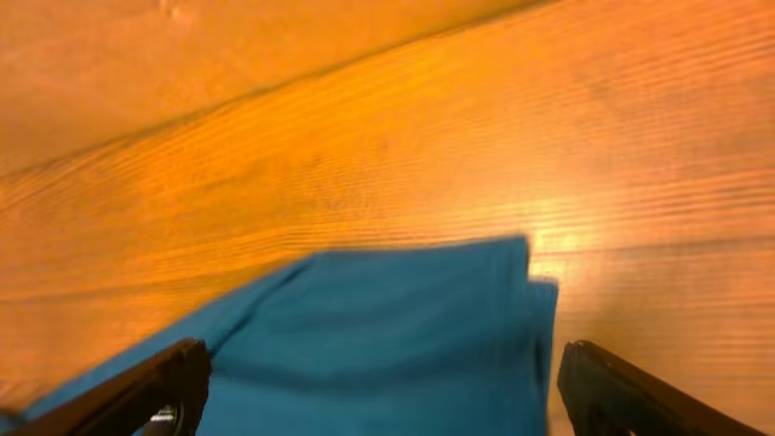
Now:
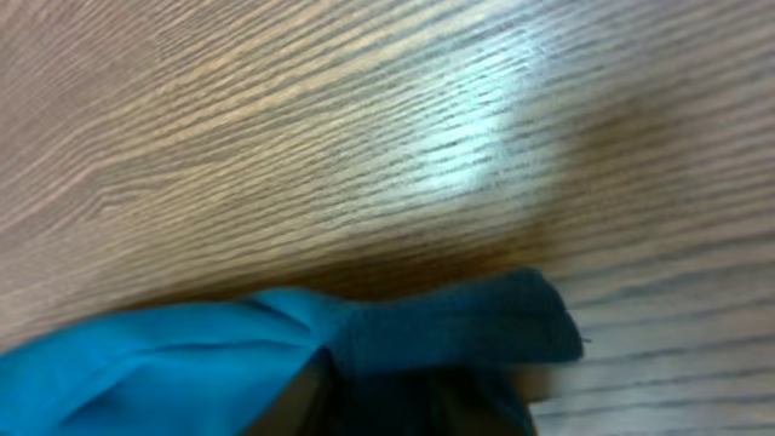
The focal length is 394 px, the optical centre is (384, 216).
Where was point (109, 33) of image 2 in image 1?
[334, 184]
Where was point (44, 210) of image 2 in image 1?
[226, 271]
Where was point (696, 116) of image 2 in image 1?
[687, 335]
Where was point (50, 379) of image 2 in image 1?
hidden
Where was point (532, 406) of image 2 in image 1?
out of view
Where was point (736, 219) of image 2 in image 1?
[710, 402]
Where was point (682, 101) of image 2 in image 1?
[679, 324]
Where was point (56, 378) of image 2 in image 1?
hidden
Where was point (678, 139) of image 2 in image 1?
[676, 345]
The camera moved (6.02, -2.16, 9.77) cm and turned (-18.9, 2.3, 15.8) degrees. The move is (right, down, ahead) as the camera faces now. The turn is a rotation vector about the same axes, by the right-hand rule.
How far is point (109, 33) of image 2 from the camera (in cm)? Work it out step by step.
In image 1: (334, 184)
Lens distortion: small
Without the rotation = (334, 184) rotated by (18.9, -2.3, -15.8) degrees = (287, 65)
Shift in x = 287 - 109 = 178 px
Pixels from centre = 287 - 384 = -97 px
Depth = (focal length * move right - pixels from centre * move ahead) / shift = (394 * 6.02 - (-97) * 9.77) / 178 = (2371.88 - (-947.69)) / 178 = 3319.57 / 178 = 18.6 cm
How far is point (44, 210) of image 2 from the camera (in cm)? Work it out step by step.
In image 1: (226, 271)
Lens distortion: small
Without the rotation = (226, 271) rotated by (18.9, -2.3, -15.8) degrees = (212, 185)
Shift in x = 212 - 44 = 168 px
Pixels from centre = 212 - 384 = -172 px
Depth = (focal length * move right - pixels from centre * move ahead) / shift = (394 * 6.02 - (-172) * 9.77) / 168 = (2371.88 - (-1680.44)) / 168 = 4052.32 / 168 = 24.1 cm
